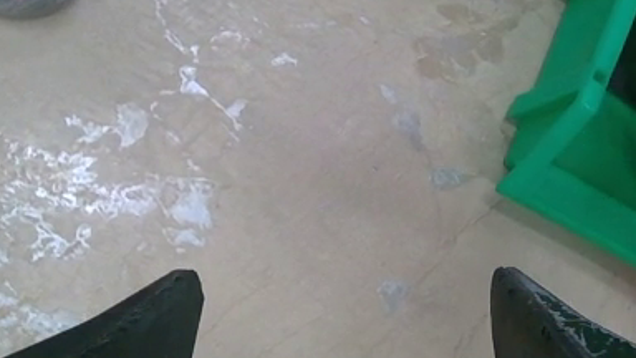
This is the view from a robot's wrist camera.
What's the sideways correction so the jaws line up with the green bin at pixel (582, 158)? 13.0 cm right
